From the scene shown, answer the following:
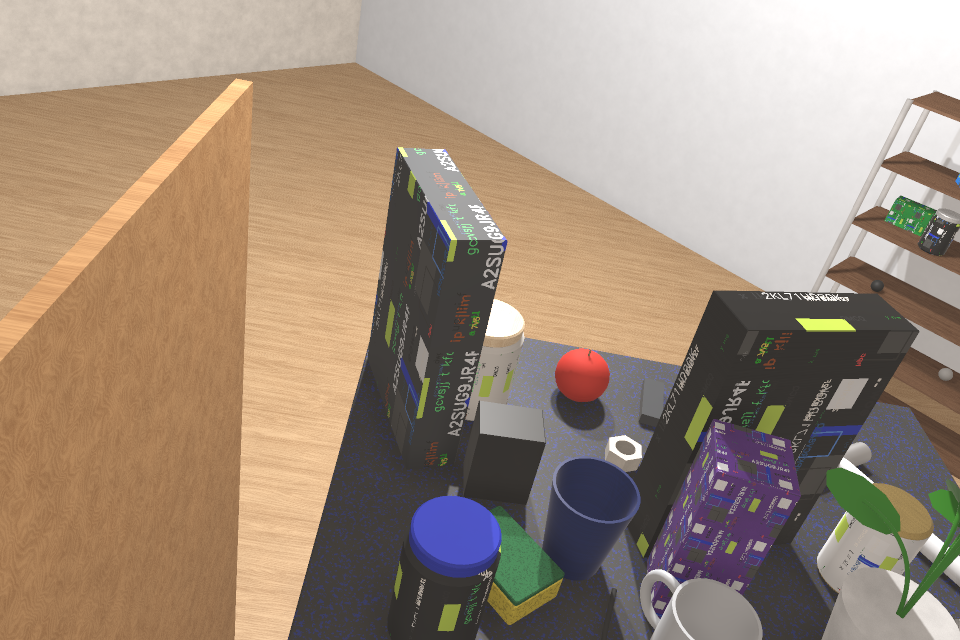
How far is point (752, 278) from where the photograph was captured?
345.0 centimetres

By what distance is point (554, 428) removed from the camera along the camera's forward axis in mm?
977

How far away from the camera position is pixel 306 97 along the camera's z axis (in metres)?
4.25

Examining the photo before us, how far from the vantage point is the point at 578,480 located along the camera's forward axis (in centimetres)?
80.7

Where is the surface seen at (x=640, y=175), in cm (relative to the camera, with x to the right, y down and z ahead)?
(73.7, -66.4, 369.4)

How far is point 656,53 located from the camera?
3460mm

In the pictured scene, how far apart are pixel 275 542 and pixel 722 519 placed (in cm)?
143.2

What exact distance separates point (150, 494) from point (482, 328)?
39.6cm

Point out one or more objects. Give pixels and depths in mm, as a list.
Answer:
- mug (700,611): 728 mm
- cup (591,498): 816 mm

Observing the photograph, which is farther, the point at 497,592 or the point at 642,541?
the point at 642,541

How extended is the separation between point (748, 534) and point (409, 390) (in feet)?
1.19

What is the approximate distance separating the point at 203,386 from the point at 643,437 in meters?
0.54

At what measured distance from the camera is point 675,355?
9.455 feet

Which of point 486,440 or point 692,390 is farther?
point 486,440

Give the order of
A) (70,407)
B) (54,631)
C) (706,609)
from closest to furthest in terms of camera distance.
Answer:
(70,407), (54,631), (706,609)

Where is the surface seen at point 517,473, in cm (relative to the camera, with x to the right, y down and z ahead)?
(3.9, 16.0, 83.7)

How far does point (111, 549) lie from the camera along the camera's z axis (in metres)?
0.76

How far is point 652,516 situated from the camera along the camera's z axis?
81.7 cm
